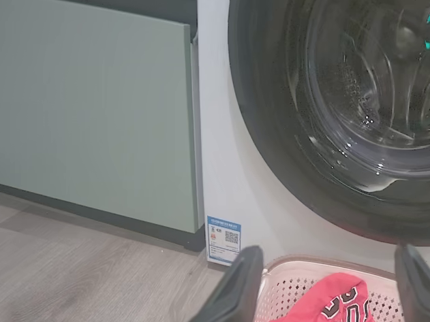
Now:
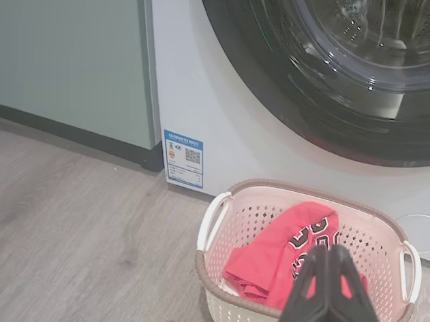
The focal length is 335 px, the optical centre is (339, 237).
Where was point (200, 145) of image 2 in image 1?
[238, 227]
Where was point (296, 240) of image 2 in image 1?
[328, 310]
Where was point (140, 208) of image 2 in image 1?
[184, 286]
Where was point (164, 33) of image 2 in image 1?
[210, 139]
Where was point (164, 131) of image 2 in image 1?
[207, 217]
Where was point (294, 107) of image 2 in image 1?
[321, 192]
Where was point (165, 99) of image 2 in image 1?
[209, 191]
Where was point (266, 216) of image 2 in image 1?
[299, 288]
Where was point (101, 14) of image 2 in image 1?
[158, 127]
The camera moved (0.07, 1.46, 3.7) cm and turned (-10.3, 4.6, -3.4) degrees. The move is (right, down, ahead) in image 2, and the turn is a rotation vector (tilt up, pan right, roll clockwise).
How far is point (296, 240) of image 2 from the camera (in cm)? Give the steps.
Same point in image 1: (328, 310)
Lens distortion: small
With the camera's turn undone = (328, 310) rotated by (10.3, -4.6, 3.4) degrees = (299, 247)
Disparity in y = 247 - 240 = 7 px, too small to triangulate
Depth ~ 55.7 cm
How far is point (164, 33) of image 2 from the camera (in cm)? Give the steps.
Same point in image 1: (210, 139)
Lens distortion: too large to triangulate
Depth ~ 44.6 cm
